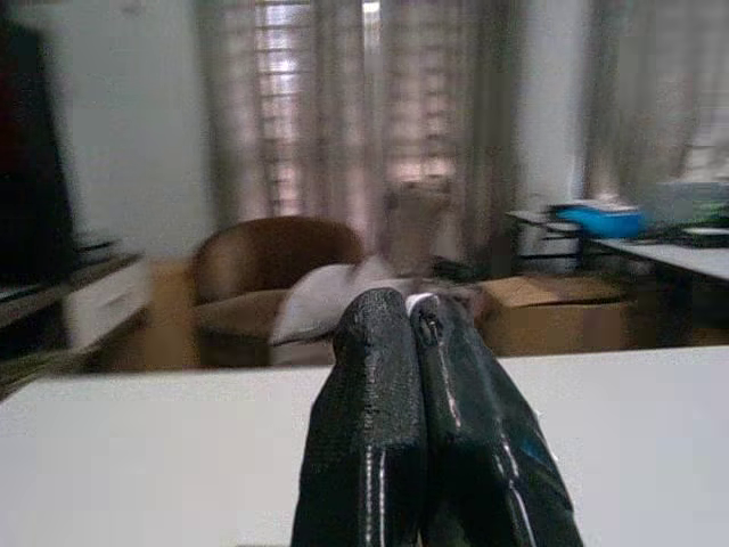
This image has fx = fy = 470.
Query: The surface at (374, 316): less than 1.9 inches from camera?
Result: no
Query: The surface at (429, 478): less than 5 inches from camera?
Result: yes
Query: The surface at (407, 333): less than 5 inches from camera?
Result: yes
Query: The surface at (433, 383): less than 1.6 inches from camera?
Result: no
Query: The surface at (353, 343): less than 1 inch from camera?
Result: no
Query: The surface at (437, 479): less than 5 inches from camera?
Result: yes
